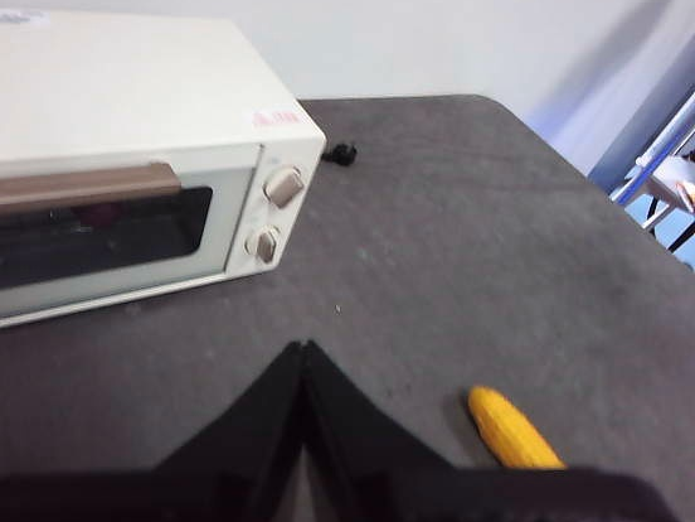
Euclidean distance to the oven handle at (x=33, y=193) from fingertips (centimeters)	31
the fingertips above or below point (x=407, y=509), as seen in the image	above
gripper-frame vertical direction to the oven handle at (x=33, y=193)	down
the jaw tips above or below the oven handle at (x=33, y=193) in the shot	below
